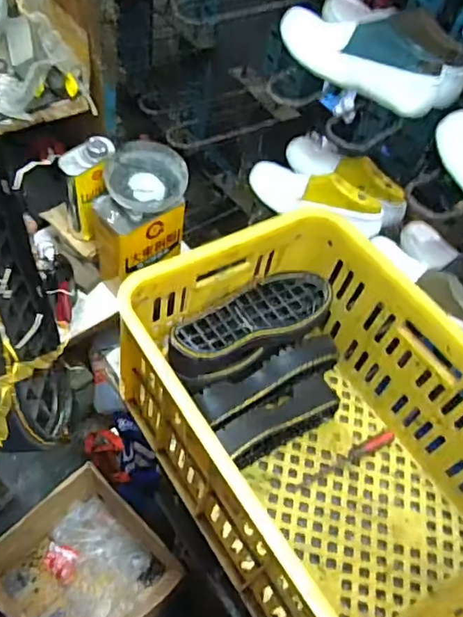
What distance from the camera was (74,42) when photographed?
3.637ft

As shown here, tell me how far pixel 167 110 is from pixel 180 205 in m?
0.634

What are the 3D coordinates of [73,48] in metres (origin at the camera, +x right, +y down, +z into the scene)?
(-0.325, -0.520, 1.098)

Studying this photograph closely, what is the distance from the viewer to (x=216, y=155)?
1587 mm

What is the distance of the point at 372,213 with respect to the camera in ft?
3.322

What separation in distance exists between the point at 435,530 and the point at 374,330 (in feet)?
0.925

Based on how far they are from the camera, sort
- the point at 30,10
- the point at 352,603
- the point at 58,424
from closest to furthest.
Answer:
the point at 58,424 < the point at 352,603 < the point at 30,10

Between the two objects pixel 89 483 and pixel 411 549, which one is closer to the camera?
pixel 411 549

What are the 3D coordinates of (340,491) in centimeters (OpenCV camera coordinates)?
(15.0, 26.3, 78.2)

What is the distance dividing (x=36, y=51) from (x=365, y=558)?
1088 mm

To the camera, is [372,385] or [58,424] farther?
[372,385]

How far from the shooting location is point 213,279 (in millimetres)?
779

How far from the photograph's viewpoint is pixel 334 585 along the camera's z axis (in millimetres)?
698

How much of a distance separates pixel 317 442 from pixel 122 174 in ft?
1.937

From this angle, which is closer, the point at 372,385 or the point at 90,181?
the point at 372,385

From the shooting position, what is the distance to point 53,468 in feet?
4.537

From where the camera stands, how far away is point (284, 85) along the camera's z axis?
1270mm

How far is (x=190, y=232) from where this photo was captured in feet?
5.087

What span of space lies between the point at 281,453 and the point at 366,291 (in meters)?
0.261

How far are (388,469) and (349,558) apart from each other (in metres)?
0.149

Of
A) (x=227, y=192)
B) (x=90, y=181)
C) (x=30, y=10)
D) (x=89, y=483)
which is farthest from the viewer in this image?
(x=227, y=192)

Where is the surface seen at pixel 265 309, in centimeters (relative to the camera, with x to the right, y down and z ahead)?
(4.5, 0.5, 81.5)

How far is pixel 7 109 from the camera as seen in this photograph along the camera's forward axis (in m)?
1.017
